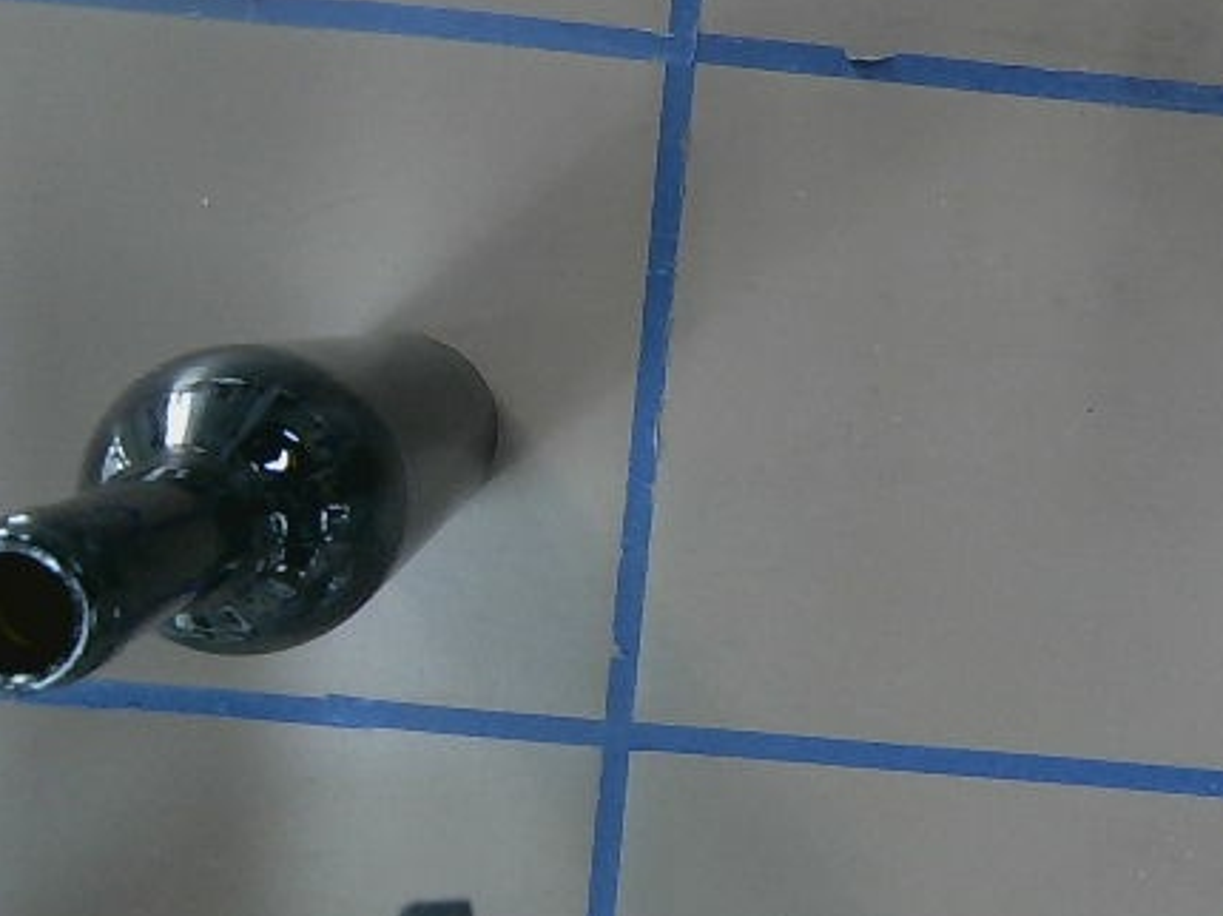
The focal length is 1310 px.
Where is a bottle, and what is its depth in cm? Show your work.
Position in the image: (263, 479)
Opposite edges: (188, 356), (238, 653)
Span in the image = √((238 − 188)² + (653 − 356)²) = 301 px
Actual span ≈ 6.7 cm
Distance from the camera = focal length × actual span ÷ span in the image = 1310 × 6.7 ÷ 301 = 29.2 cm
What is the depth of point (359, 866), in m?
0.47
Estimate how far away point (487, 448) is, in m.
0.44
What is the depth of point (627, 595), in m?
0.46
